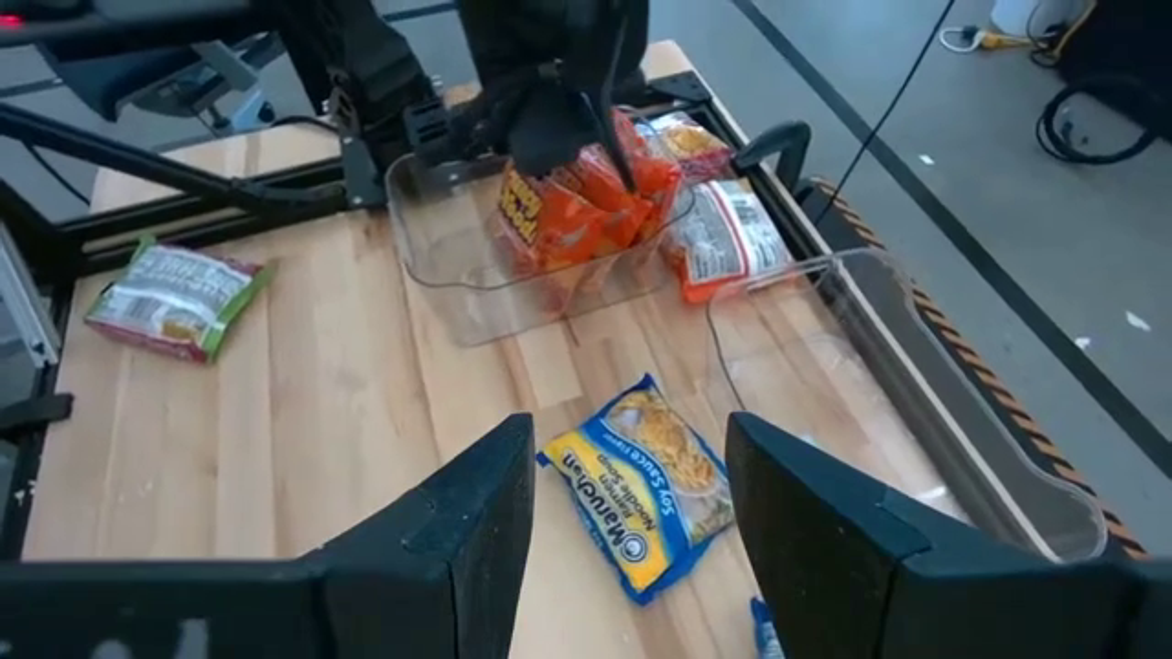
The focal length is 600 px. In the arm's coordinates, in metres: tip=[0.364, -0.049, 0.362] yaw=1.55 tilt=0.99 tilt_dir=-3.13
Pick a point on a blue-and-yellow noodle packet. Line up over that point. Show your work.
Blue-and-yellow noodle packet: at (645, 475)
Where the gripper would land: below the image
Gap right in the image ~ 0.021 m
Gap up in the image ~ 0.130 m
Image right, in the arm's axes = (cos(yaw), sin(yaw)) = (cos(1.55), sin(1.55)) = (0.021, 1.000)
Image up, in the arm's axes = (-sin(yaw), cos(yaw)) = (-1.000, 0.021)
Move = gap right * image right + gap up * image up = 0.021 * (0.021, 1.000) + 0.130 * (-1.000, 0.021) = (-0.130, 0.024) m
Target = tip + move = (0.364, -0.049) + (-0.130, 0.024) = (0.234, -0.025) m
Distance to move = sqrt((-0.130)**2 + 0.024**2) = 0.132 m
Lined up already (within 0.02 m)? 0.132 >= 0.02, so no
